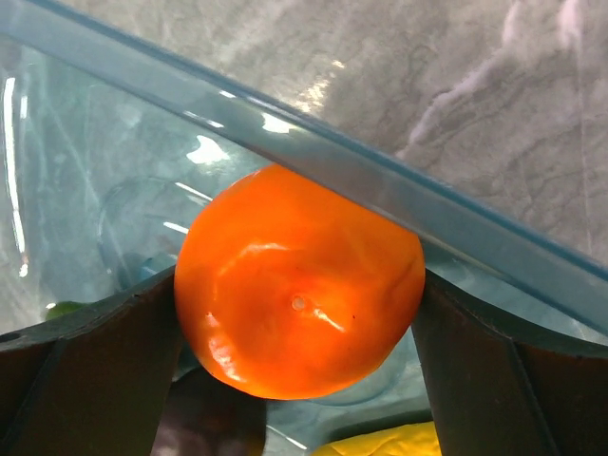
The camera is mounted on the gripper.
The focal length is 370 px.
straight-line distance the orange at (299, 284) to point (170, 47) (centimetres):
11.4
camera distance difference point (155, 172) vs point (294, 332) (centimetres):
7.3
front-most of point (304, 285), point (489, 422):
point (489, 422)
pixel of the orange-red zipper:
Not in this picture
